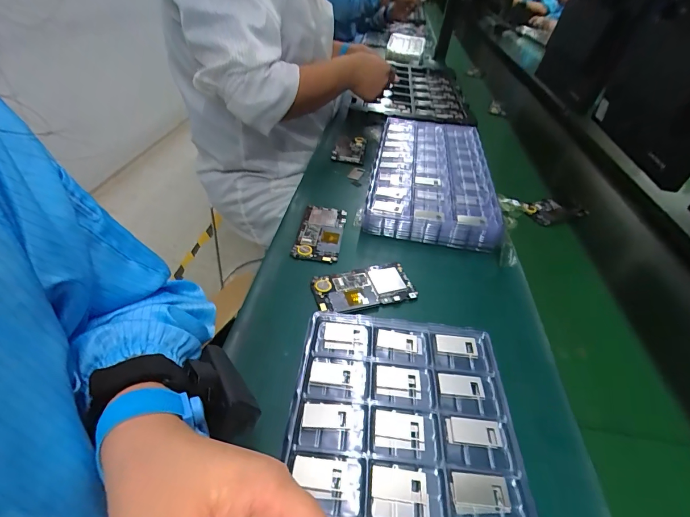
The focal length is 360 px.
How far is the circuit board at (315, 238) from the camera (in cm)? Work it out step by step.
Endpoints: (324, 207), (313, 260)
Actual size ≈ 8.1 cm
Apparent size = √((324 − 313)² + (260 − 207)²) = 54 px
Depth = focal length × actual size / apparent size = 360 × 8.1 / 54 = 54.0 cm
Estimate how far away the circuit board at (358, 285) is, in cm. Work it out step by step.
Endpoints: (315, 299), (410, 281)
Actual size ≈ 12.3 cm
Apparent size = √((410 − 315)² + (299 − 281)²) = 97 px
Depth = focal length × actual size / apparent size = 360 × 12.3 / 97 = 45.6 cm
